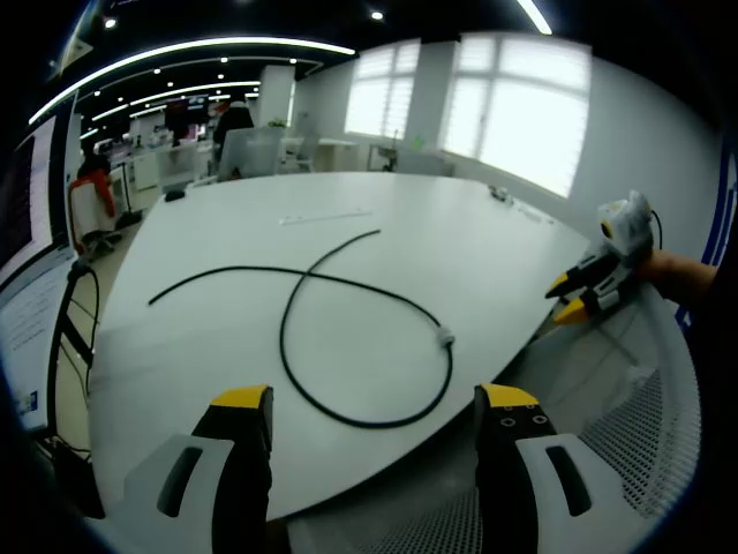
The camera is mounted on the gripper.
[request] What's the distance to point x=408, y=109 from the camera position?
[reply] 101.0 in.
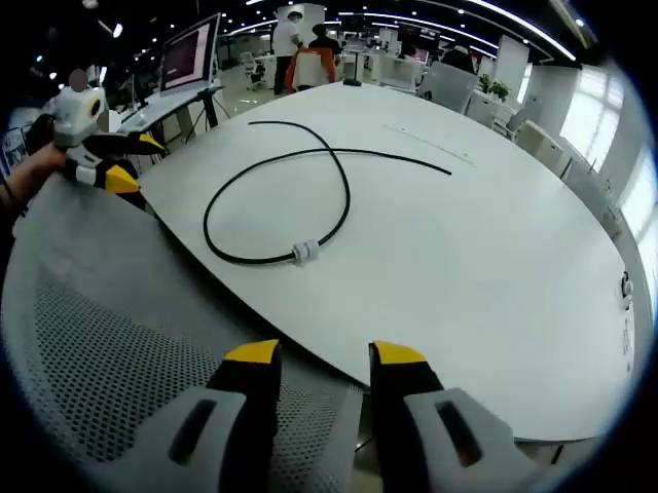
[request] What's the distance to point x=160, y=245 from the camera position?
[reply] 10.7 in.
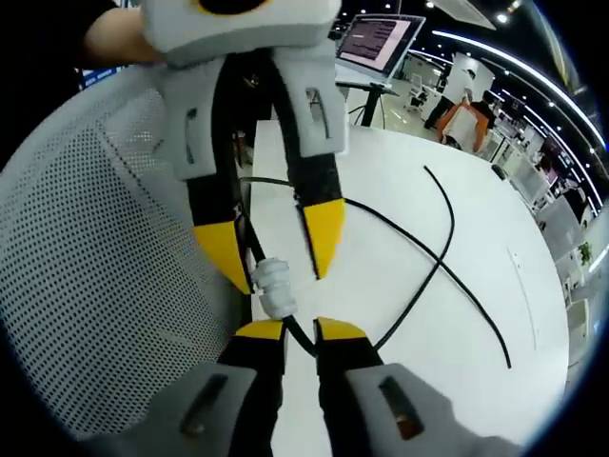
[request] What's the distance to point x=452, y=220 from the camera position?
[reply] 12.7 in.
